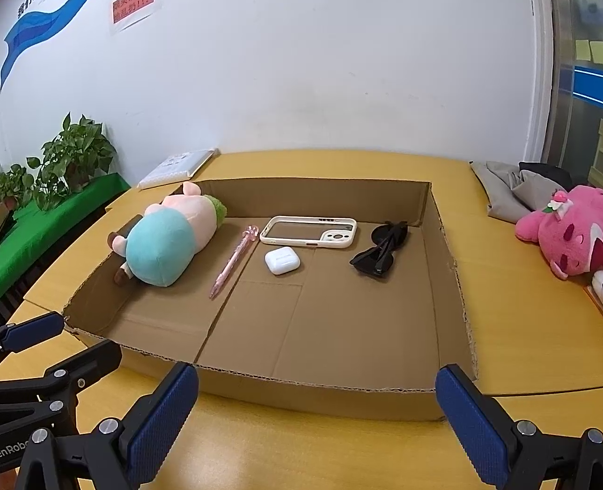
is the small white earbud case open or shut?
shut
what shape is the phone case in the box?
a rectangle with rounded corners
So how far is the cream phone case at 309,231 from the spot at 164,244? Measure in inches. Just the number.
9.0
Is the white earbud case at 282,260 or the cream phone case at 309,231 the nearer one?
white earbud case
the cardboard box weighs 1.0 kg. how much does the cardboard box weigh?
the cardboard box weighs 1.0 kg.
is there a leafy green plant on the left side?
yes, there is
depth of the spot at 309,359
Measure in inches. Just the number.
10.7
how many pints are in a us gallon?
there are 8 pints in a us gallon.
